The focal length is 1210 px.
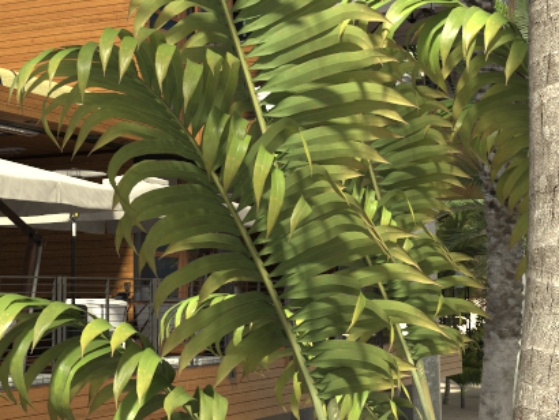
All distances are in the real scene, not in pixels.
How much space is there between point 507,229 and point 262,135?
9.14 metres

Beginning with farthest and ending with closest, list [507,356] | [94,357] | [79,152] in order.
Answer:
[79,152], [507,356], [94,357]

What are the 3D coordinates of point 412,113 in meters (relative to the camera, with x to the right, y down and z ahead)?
(0.68, -0.49, 6.13)

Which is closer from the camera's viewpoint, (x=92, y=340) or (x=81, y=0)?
(x=92, y=340)

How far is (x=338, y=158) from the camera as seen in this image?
398cm

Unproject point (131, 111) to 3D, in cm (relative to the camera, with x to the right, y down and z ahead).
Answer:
(-45, -30, 367)

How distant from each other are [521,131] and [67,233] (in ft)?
46.8

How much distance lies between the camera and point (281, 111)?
12.5ft

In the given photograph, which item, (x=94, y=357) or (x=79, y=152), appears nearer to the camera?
(x=94, y=357)

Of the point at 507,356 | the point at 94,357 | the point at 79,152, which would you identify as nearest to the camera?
the point at 94,357

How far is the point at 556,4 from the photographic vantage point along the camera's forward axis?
2.46m

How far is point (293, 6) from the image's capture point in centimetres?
375

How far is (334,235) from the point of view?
3657 mm

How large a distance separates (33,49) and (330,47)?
15389 millimetres

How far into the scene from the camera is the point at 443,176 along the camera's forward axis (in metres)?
6.25

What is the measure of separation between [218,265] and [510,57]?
1128mm

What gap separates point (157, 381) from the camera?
11.9 feet

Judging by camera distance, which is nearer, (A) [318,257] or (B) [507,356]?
(A) [318,257]

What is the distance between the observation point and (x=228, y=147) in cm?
335

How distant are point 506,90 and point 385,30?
708 millimetres

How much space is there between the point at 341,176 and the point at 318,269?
371 millimetres

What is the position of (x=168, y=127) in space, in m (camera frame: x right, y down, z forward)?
(-0.34, -0.25, 3.65)

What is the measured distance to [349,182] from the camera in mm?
5886
